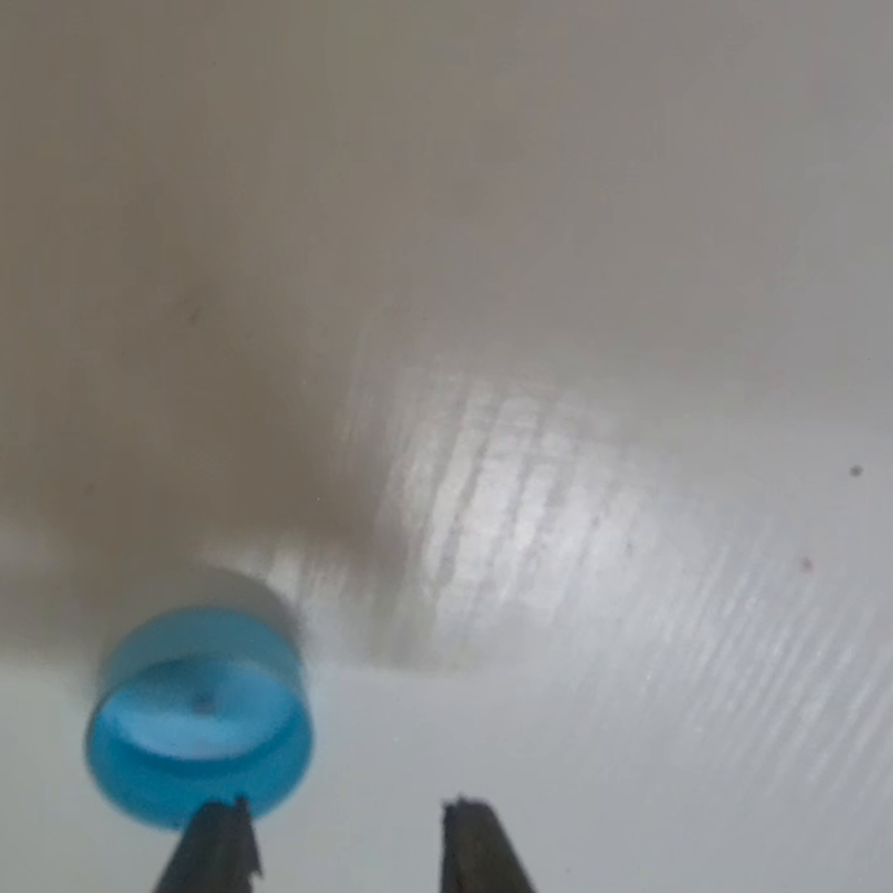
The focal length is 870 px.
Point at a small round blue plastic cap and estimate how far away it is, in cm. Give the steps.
Position in the image: (196, 714)
Edges: (87, 732), (306, 704)
Apparent size = sqrt((306 - 87)^2 + (732 - 704)^2) = 221 px
Actual size: about 2.6 cm
Distance from the camera = focal length * actual size / apparent size = 870 * 2.6 / 221 = 10.2 cm
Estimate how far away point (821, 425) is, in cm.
9.9
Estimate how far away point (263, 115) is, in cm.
7.9
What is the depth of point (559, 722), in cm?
11.4
